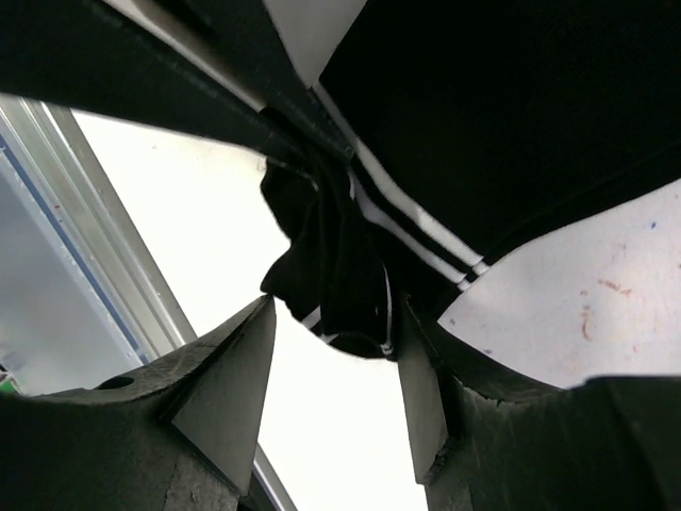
The camera is separated from the spot at (87, 149) by 21.6 centimetres.
Between the spot at (289, 409) and the spot at (382, 230), the object deeper in the scene is the spot at (289, 409).
The spot at (152, 79) sits 7.1 centimetres from the camera.
distance from the spot at (484, 226) to the spot at (152, 79) is roughly 9.7 centimetres
The distance between the lens and the spot at (550, 152) is 10.9 centimetres.
The spot at (382, 230) and the spot at (550, 152) are 5.8 centimetres apart.
